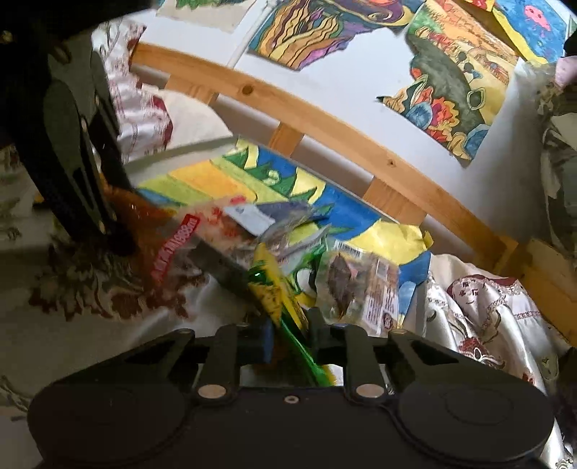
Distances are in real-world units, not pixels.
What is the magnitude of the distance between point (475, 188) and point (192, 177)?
1.770 feet

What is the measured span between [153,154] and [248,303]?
22.4 cm

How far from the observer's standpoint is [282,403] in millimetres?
53

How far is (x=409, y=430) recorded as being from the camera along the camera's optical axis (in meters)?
0.041

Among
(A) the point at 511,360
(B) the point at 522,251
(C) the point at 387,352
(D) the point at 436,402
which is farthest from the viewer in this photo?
(B) the point at 522,251

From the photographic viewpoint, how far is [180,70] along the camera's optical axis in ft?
1.362

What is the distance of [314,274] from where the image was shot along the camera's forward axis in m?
0.269

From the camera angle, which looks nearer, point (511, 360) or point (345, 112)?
point (511, 360)

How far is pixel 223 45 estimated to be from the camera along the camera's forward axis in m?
0.446

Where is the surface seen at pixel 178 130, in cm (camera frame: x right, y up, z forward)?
(-18.9, 19.8, 39.2)

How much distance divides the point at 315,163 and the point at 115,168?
345 mm

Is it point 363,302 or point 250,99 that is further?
point 250,99

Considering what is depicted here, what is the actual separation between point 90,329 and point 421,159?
1.840ft

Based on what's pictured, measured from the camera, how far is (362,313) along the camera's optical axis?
210 millimetres

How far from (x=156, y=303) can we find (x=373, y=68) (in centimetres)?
53.7

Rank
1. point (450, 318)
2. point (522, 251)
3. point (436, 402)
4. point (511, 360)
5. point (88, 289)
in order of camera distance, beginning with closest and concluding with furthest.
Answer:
point (436, 402), point (88, 289), point (511, 360), point (450, 318), point (522, 251)

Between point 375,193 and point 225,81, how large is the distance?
340 millimetres

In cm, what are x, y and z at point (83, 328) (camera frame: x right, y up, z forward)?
(-12.2, -4.6, 11.8)

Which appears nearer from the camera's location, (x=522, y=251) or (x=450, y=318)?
(x=450, y=318)

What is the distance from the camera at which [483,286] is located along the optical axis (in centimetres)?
27.4

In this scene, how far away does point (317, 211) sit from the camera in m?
0.374

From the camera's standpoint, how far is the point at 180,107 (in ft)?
1.285

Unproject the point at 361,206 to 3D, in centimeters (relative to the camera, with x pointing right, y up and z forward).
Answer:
(10.5, 6.5, 39.5)
